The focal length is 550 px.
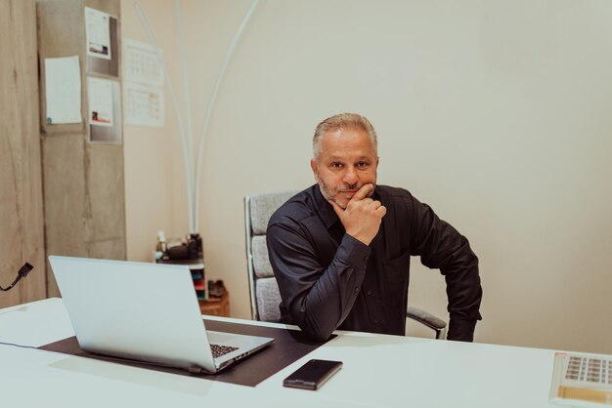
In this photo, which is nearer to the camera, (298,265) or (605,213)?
(298,265)

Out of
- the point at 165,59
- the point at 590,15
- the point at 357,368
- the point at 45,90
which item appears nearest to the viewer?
the point at 357,368

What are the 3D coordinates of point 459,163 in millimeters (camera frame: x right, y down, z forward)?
(754, -199, 2711)

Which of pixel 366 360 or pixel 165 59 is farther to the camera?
pixel 165 59

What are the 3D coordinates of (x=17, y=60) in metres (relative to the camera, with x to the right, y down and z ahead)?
(-1.40, -0.70, 2.69)

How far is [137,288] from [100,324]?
201 mm

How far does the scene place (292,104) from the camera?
3.10 m

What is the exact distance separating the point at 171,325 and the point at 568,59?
7.03 feet

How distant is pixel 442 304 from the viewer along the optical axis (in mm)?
2799

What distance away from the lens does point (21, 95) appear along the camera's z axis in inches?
108

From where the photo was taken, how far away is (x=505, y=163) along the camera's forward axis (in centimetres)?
262

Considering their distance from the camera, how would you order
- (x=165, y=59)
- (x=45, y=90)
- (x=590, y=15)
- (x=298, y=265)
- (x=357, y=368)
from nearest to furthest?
1. (x=357, y=368)
2. (x=298, y=265)
3. (x=590, y=15)
4. (x=45, y=90)
5. (x=165, y=59)

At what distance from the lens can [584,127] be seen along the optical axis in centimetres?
247

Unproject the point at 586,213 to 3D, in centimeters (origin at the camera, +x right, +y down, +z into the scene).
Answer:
(126, 4, 250)

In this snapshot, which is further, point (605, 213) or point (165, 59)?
point (165, 59)

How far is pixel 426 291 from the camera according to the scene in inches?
111

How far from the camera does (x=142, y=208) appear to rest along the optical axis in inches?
130

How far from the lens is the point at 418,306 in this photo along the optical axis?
286 centimetres

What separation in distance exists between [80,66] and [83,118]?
0.26 meters

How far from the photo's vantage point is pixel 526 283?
2631mm

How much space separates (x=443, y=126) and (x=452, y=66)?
0.95ft

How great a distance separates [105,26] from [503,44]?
2.03 meters

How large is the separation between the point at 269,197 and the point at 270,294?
0.37 meters
